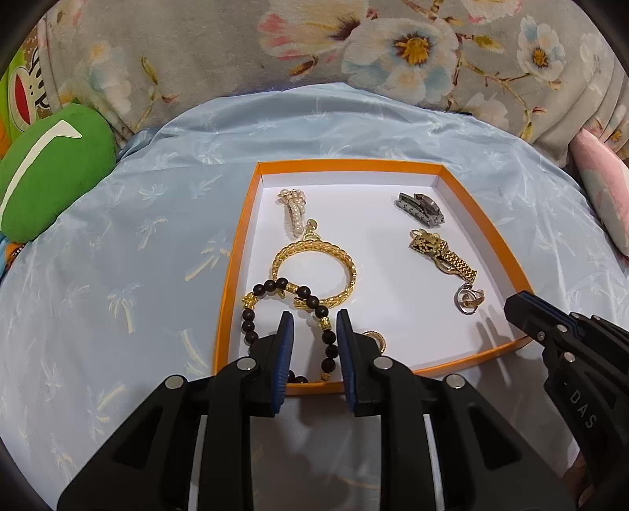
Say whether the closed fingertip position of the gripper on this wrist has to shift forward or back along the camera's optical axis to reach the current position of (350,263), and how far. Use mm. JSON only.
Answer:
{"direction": "forward", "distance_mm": 45}

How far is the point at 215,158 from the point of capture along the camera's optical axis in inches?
12.25

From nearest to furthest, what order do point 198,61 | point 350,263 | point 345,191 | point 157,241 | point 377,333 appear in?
point 377,333 < point 350,263 < point 157,241 < point 345,191 < point 198,61

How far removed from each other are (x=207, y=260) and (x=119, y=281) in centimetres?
9.3

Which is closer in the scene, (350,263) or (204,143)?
(350,263)

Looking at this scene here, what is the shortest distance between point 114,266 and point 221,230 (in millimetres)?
120

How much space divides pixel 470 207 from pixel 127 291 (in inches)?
12.81

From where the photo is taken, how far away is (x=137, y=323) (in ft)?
0.456

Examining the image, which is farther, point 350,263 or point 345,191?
point 345,191

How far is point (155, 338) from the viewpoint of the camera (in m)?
0.133

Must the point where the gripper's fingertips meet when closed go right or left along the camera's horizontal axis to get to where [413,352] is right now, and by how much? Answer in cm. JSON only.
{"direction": "right", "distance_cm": 6.1}

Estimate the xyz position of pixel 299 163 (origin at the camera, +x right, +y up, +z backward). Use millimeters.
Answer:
(-15, 99, -247)

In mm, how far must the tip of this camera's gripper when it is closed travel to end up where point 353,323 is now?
30

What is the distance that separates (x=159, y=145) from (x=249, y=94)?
6.92 inches

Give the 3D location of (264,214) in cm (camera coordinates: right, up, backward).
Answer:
(-4.7, 3.8, -22.3)

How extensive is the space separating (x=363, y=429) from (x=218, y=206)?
0.232 metres

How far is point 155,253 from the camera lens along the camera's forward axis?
0.190 m

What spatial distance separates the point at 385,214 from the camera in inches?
8.65

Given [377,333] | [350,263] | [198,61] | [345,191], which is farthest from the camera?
[198,61]

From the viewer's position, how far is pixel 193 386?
65 millimetres

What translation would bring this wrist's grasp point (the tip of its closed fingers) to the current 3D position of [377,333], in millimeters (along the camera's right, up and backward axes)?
(39, -13, -9)

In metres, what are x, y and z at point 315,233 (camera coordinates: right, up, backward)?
(0.001, 0.018, -0.201)

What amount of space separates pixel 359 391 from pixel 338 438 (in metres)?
0.060

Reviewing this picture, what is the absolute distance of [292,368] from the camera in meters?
0.126

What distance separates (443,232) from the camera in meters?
0.203

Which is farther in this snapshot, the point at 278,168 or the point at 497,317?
the point at 278,168

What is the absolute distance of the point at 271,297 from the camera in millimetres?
160
